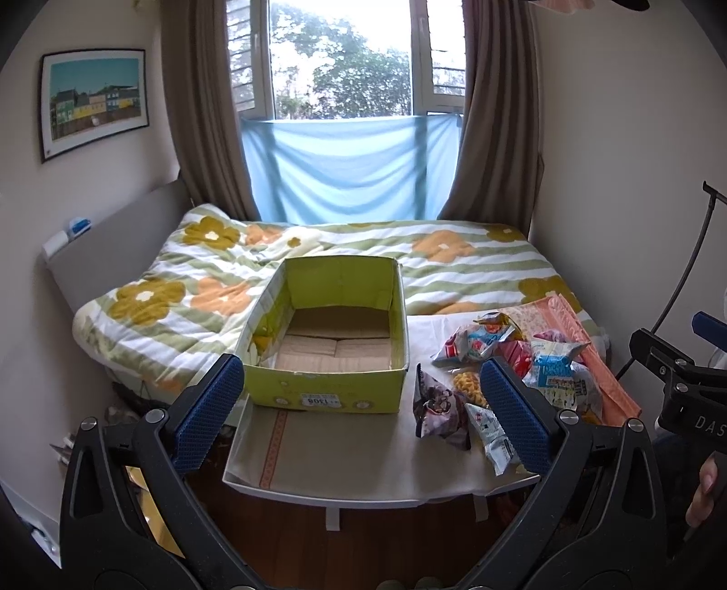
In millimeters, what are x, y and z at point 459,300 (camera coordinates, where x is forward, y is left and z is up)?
(936, -335, -73)

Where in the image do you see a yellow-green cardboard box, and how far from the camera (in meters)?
(327,390), 0.368 meters

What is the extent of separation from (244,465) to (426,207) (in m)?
1.570

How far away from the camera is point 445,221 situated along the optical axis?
1.483 m

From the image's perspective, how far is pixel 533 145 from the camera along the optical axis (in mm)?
1188

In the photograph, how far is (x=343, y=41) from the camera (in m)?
1.166

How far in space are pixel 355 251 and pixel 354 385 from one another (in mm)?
966

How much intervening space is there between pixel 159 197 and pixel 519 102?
1.966 metres

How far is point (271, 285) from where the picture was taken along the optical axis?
0.533 metres

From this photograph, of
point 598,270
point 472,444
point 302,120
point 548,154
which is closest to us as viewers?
point 472,444

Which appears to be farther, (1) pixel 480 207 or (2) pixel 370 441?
(1) pixel 480 207

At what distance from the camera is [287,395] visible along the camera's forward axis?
1.252ft

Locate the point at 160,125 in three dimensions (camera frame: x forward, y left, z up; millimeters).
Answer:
(1048, 1111, 848)

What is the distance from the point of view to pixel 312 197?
156.0 cm

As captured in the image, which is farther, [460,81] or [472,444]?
[460,81]

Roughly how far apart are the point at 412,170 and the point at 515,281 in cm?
86.7

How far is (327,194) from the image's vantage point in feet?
5.108

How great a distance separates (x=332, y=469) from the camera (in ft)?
1.086
